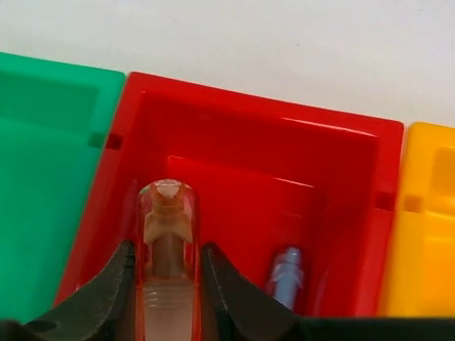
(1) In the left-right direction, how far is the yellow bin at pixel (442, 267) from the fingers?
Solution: 14.3 cm to the right.
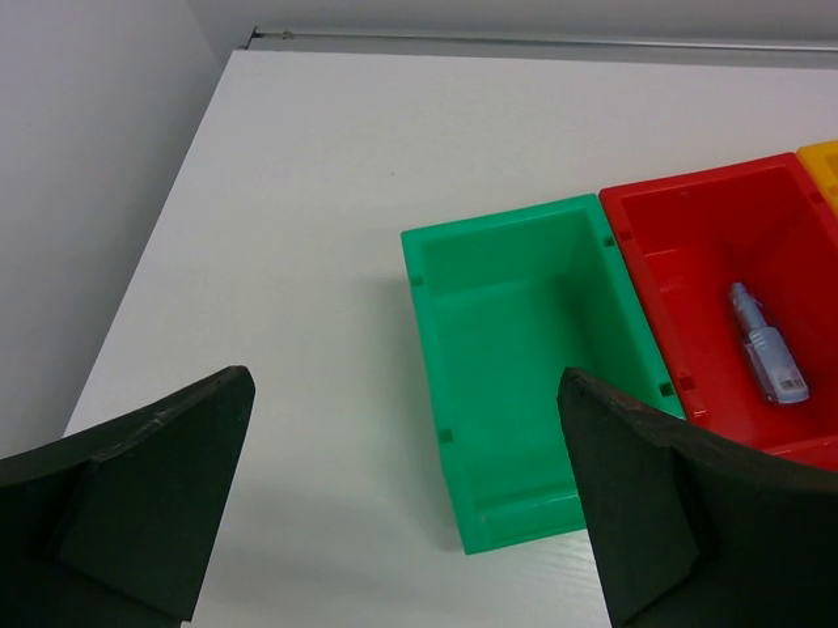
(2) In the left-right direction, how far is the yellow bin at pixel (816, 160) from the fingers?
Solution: 23.3 cm to the right.
